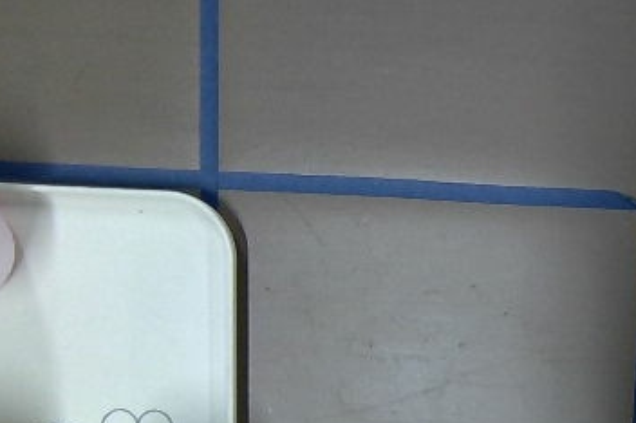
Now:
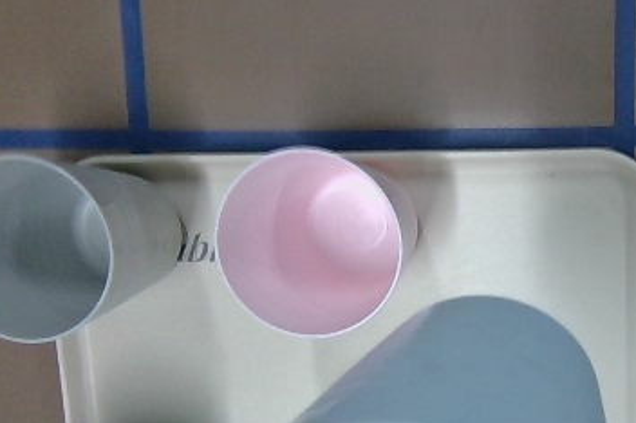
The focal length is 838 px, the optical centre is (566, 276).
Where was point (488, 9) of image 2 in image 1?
[86, 60]
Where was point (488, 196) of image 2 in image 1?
[84, 227]
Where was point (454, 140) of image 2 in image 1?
[56, 175]
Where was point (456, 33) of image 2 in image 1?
[57, 79]
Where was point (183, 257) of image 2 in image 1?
out of view
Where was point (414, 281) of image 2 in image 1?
[18, 301]
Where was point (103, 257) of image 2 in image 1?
out of view
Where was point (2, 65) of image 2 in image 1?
out of view
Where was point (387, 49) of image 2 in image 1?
out of view
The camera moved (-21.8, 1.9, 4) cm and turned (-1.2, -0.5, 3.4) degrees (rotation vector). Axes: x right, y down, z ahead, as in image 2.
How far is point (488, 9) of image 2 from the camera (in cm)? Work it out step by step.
Match in image 1: (86, 60)
Lens distortion: small
Without the rotation = (86, 60) rotated by (1.2, 0.5, -3.4) degrees = (81, 71)
Disparity in x = 81 - 488 = -407 px
Pixels from centre = 81 - 566 = -485 px
Depth = (focal length * move right - pixels from centre * move ahead) / disparity = (838 * (-21.8) - (-485) * 4) / (-407) = (-18268.4 - (-1940)) / (-407) = -16328.4 / (-407) = 40.1 cm
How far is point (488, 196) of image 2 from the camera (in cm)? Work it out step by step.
Match in image 1: (84, 227)
Lens distortion: small
Without the rotation = (84, 227) rotated by (1.2, 0.5, -3.4) degrees = (91, 238)
Disparity in x = 91 - 488 = -397 px
Pixels from centre = 91 - 566 = -475 px
Depth = (focal length * move right - pixels from centre * move ahead) / disparity = (838 * (-21.8) - (-475) * 4) / (-397) = (-18268.4 - (-1900)) / (-397) = -16368.4 / (-397) = 41.2 cm
